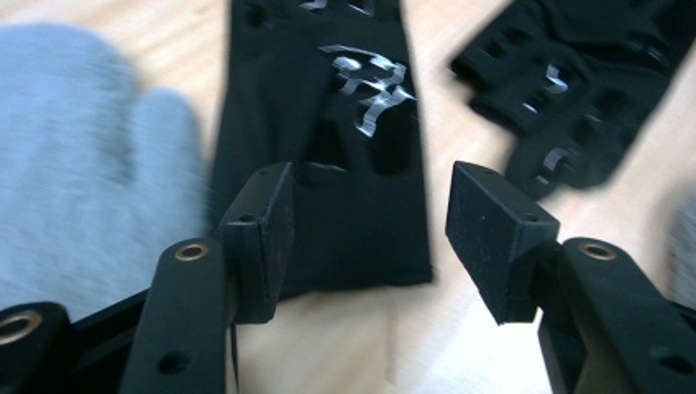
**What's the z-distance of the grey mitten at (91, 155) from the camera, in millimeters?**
144 millimetres

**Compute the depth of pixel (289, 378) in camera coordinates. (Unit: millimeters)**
135 millimetres

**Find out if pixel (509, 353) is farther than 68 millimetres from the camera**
yes

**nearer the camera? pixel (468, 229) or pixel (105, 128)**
pixel (468, 229)

